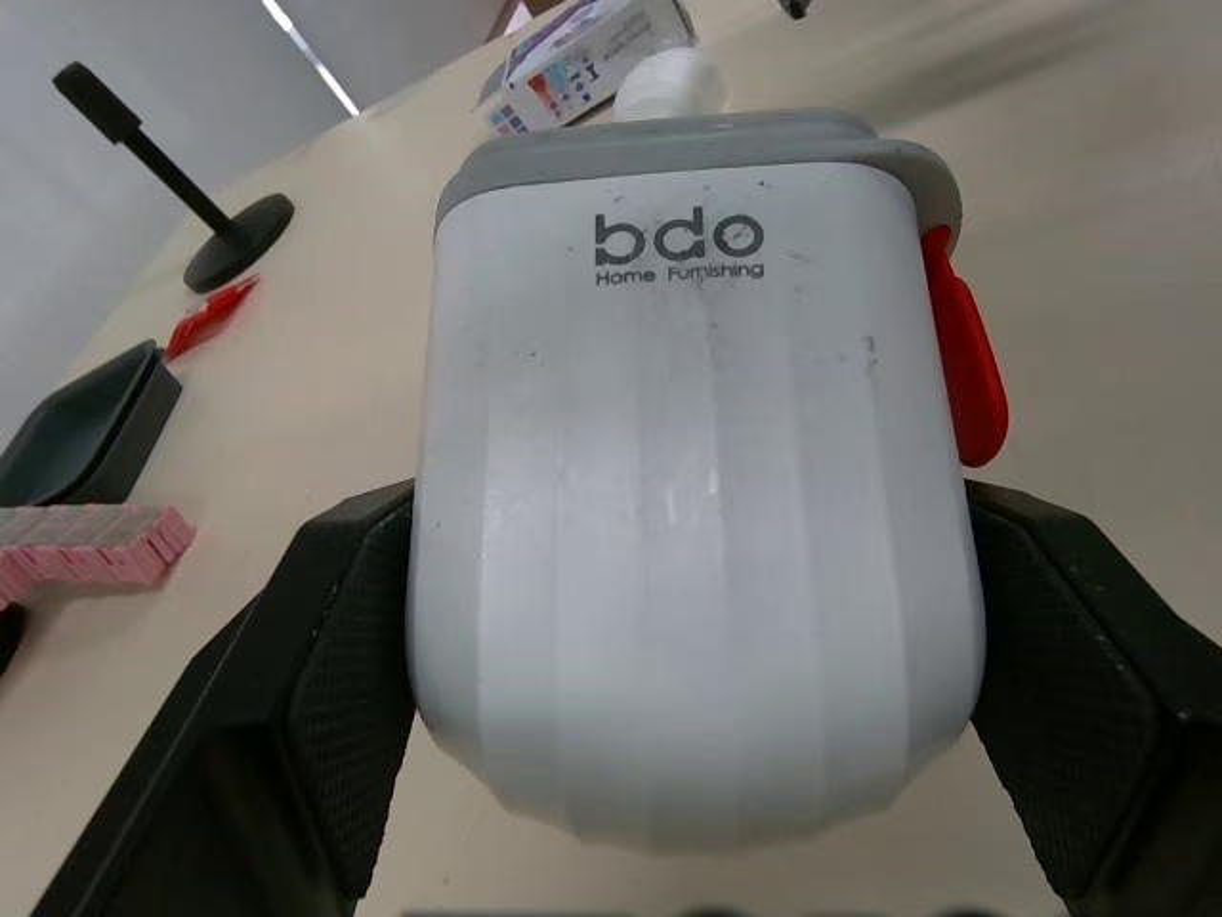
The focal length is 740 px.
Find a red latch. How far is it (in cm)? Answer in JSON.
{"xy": [969, 367], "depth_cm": 9.1}
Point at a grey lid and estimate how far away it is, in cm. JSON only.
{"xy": [816, 134], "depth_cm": 8.9}
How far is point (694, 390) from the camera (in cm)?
7.7
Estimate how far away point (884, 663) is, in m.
0.068
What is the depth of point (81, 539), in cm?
31.8
